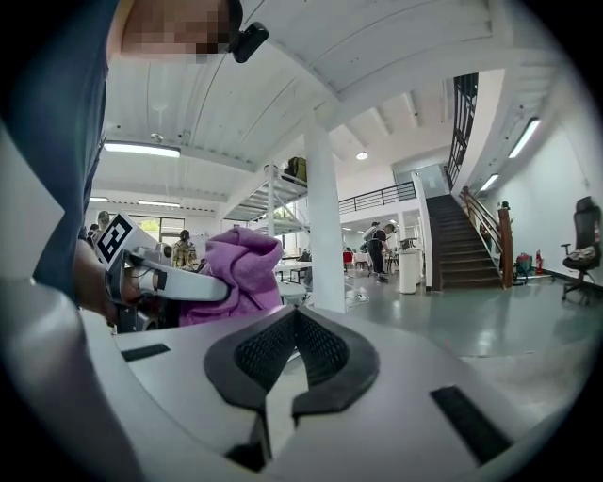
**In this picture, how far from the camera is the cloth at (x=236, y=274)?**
0.5 ft.

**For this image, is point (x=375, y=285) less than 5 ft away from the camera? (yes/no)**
No.

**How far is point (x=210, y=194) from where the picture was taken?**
12.1 ft.

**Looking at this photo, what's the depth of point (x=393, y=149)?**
17.9 ft.

